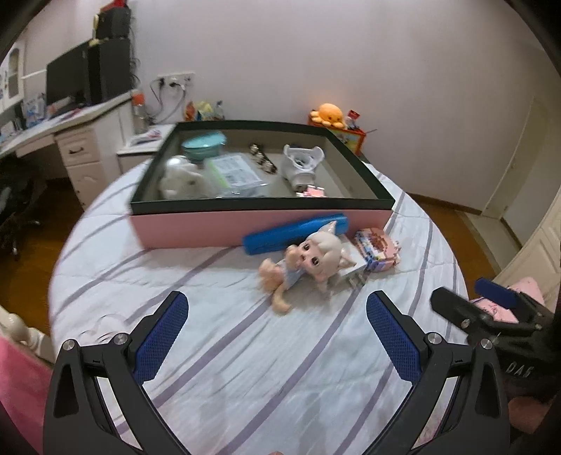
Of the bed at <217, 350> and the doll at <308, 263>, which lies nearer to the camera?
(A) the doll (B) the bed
B

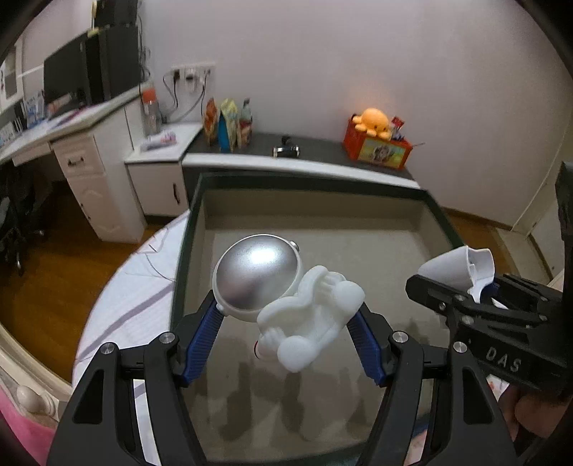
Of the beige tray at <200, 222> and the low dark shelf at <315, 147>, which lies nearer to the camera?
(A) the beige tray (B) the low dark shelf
A

